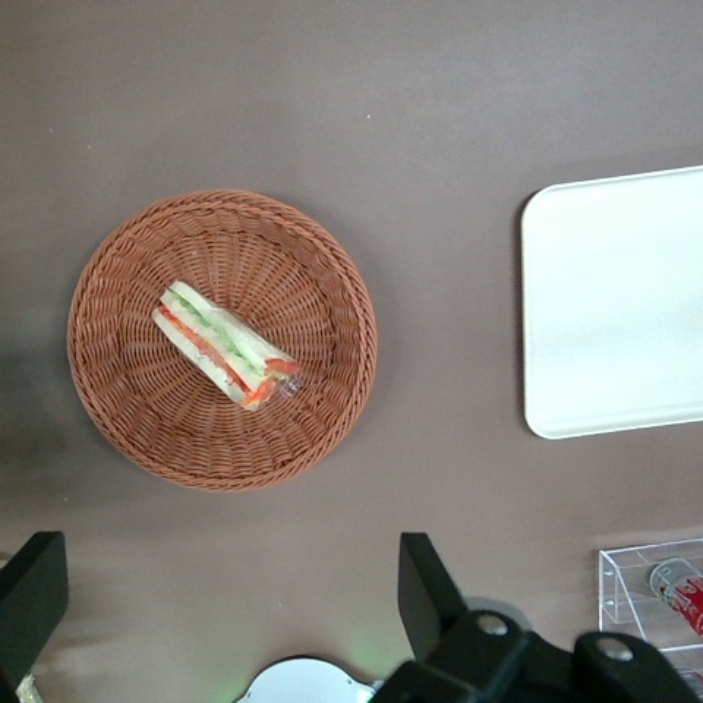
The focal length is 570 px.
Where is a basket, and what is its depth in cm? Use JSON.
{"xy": [144, 413], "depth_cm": 59.1}
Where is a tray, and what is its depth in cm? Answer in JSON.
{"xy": [634, 302], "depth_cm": 58.0}
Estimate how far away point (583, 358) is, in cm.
59.5
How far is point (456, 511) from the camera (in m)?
0.648
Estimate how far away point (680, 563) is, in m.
0.664
